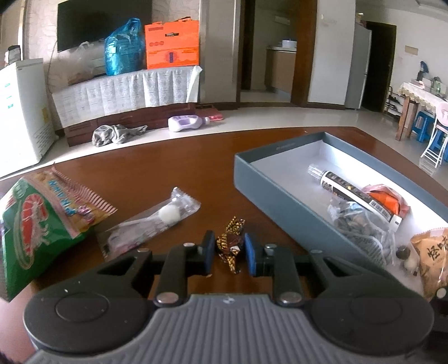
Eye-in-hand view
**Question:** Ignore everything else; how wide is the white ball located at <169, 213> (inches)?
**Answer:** 0.8 in

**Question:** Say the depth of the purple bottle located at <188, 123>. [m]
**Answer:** 1.693 m

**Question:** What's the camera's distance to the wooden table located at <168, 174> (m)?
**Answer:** 0.268 m

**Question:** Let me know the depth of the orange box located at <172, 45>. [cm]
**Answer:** 138.7 cm

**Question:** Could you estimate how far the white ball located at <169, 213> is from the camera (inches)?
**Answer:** 7.9 in

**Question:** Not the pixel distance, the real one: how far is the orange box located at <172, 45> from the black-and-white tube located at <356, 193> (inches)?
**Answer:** 69.3 in

